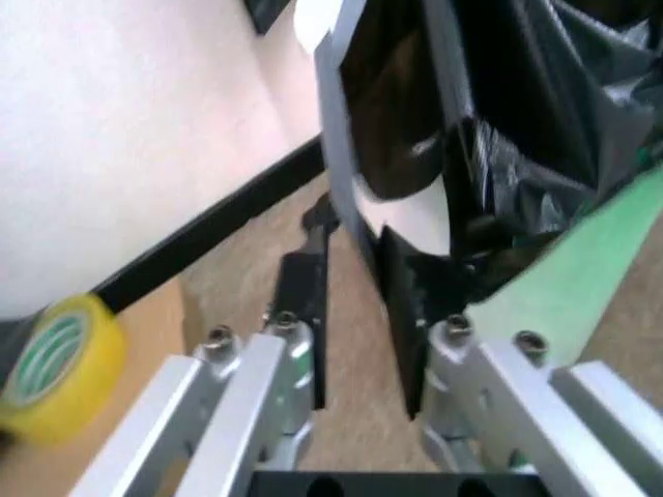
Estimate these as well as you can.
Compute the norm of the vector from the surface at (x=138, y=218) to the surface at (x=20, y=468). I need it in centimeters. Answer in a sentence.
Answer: The straight-line distance between the surface at (x=138, y=218) and the surface at (x=20, y=468) is 24.4 centimeters.
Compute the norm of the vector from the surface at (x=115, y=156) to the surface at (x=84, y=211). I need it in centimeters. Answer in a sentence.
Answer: The straight-line distance between the surface at (x=115, y=156) and the surface at (x=84, y=211) is 7.0 centimeters.
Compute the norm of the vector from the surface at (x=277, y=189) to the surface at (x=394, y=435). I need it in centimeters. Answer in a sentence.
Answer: The straight-line distance between the surface at (x=277, y=189) and the surface at (x=394, y=435) is 34.3 centimeters.
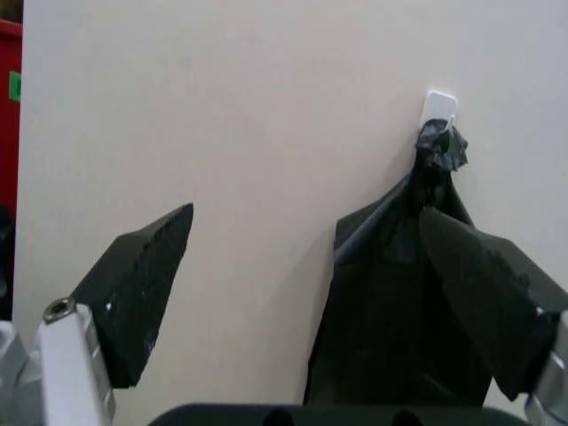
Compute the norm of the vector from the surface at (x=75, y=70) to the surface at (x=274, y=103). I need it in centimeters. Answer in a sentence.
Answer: The straight-line distance between the surface at (x=75, y=70) and the surface at (x=274, y=103) is 28.6 centimeters.
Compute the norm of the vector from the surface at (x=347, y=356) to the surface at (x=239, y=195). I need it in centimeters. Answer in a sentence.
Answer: The straight-line distance between the surface at (x=347, y=356) and the surface at (x=239, y=195) is 25.6 centimeters.
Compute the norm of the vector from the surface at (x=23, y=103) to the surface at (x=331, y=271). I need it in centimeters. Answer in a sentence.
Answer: The straight-line distance between the surface at (x=23, y=103) and the surface at (x=331, y=271) is 49.6 centimeters.
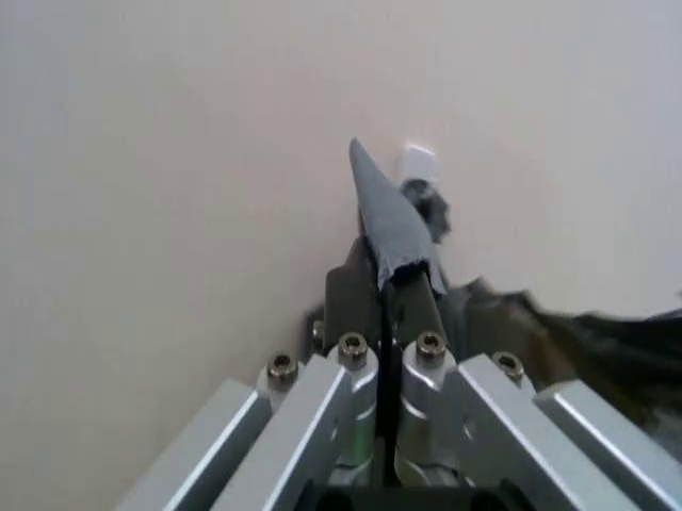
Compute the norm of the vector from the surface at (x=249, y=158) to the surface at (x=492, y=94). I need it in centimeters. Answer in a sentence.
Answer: The straight-line distance between the surface at (x=249, y=158) and the surface at (x=492, y=94) is 31.6 centimeters.
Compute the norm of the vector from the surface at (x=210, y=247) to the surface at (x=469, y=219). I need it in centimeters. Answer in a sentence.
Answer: The straight-line distance between the surface at (x=210, y=247) and the surface at (x=469, y=219) is 32.8 centimeters.
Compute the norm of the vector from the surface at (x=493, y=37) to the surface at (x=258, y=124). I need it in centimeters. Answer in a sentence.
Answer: The straight-line distance between the surface at (x=493, y=37) and the surface at (x=258, y=124) is 30.8 centimeters.
